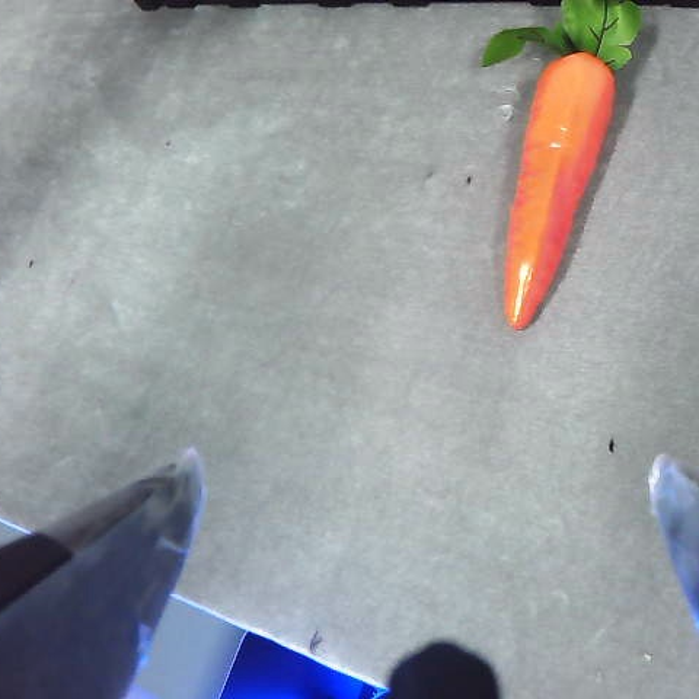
Compared with the fingertips, the carrot seen at (574, 95) sits off to the side by 0.069 metres to the right.
In the end effector frame, the vertical misalignment between the approach axis and the carrot seen at (574, 95) is 0.071 metres up.
The remaining forward travel before the fingers are even with the carrot seen at (574, 95) is 0.225 metres.
